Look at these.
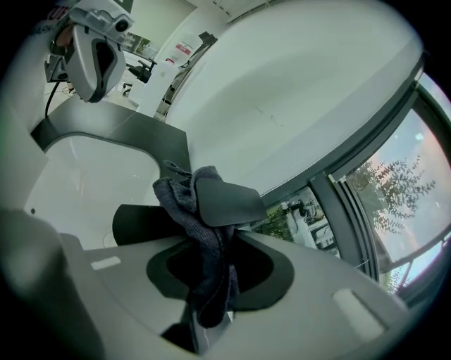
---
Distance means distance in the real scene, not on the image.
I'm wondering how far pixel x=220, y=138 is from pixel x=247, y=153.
11.9 cm
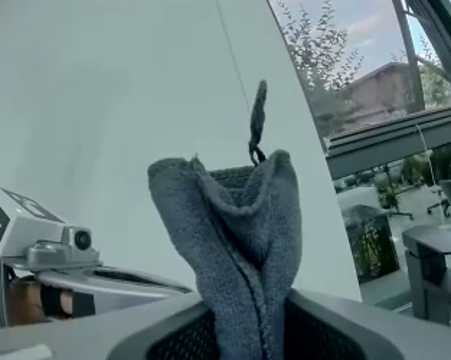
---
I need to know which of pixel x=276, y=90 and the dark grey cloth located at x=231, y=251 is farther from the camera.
pixel x=276, y=90
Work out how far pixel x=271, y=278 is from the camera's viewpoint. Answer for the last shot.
7.9 cm
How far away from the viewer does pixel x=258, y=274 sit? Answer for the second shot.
7.9 cm
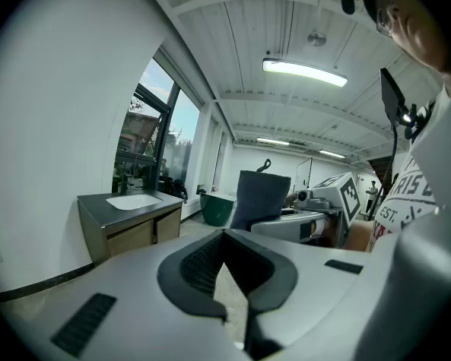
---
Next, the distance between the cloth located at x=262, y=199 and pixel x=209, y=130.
321.4 cm
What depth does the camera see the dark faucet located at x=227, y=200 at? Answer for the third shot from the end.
10.7 cm
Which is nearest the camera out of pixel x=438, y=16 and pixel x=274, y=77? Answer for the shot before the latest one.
pixel x=274, y=77
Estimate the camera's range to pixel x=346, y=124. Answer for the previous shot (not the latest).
62.2 cm
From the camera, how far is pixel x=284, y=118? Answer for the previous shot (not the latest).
34.1 cm
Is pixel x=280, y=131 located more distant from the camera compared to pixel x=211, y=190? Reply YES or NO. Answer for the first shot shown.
YES
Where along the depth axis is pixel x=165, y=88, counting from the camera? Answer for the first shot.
100.0 cm
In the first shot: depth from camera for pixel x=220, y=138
31.4 cm
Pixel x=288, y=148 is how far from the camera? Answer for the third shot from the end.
18.9 cm
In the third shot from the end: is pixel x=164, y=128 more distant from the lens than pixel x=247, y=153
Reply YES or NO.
YES
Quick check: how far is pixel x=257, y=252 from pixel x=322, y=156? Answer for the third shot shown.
554.1 cm
